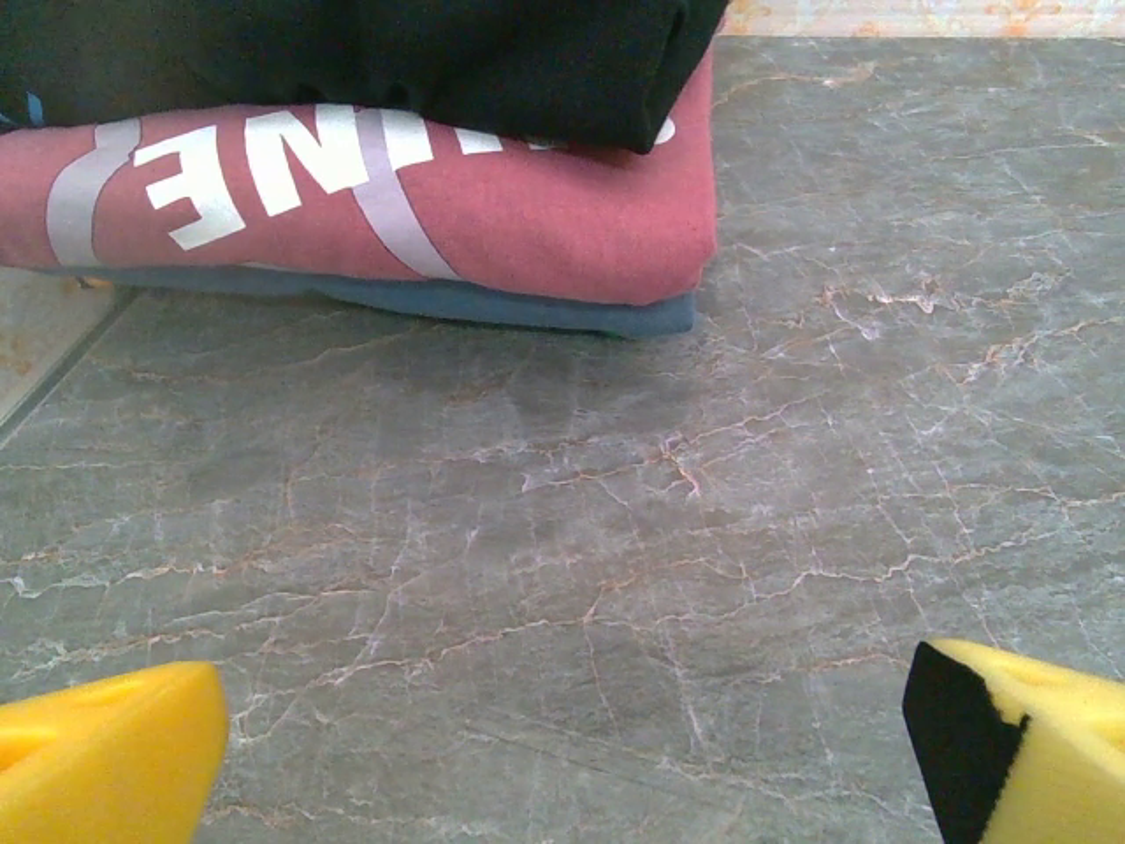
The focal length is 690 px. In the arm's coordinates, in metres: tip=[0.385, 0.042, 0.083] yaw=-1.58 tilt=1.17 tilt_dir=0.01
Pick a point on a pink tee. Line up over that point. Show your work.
Pink tee: pixel (510, 211)
Where the gripper would land: (583, 805)
Offset right in the image ≈ -0.012 m
Offset up in the image ≈ 0.116 m
Image right, in the arm's axes = (cos(yaw), sin(yaw)) = (cos(-1.58), sin(-1.58)) = (-0.009, -1.000)
Image up, in the arm's axes = (-sin(yaw), cos(yaw)) = (1.000, -0.009)
Move = offset right × image right + offset up × image up = -0.012 × (-0.009, -1.000) + 0.116 × (1.000, -0.009) = (0.116, 0.011) m
Goal = tip + move = (0.385, 0.042) + (0.116, 0.011) = (0.501, 0.053) m
Length of the move = √(0.116² + 0.011²) = 0.117 m
Lined up before moving (within 0.02 m)? 0.117 ≥ 0.02, so no
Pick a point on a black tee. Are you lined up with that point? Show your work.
Black tee: pixel (440, 62)
Where the gripper would land: (583, 805)
Offset right in the image ≈ -0.025 m
Offset up in the image ≈ 0.131 m
Image right, in the arm's axes = (cos(yaw), sin(yaw)) = (cos(-1.58), sin(-1.58)) = (-0.009, -1.000)
Image up, in the arm's axes = (-sin(yaw), cos(yaw)) = (1.000, -0.009)
Move = offset right × image right + offset up × image up = -0.025 × (-0.009, -1.000) + 0.131 × (1.000, -0.009) = (0.131, 0.024) m
Goal = tip + move = (0.385, 0.042) + (0.131, 0.024) = (0.516, 0.066) m
Length of the move = √(0.131² + 0.024²) = 0.133 m
Lined up (within 0.02 m)? 0.133 ≥ 0.02, so no
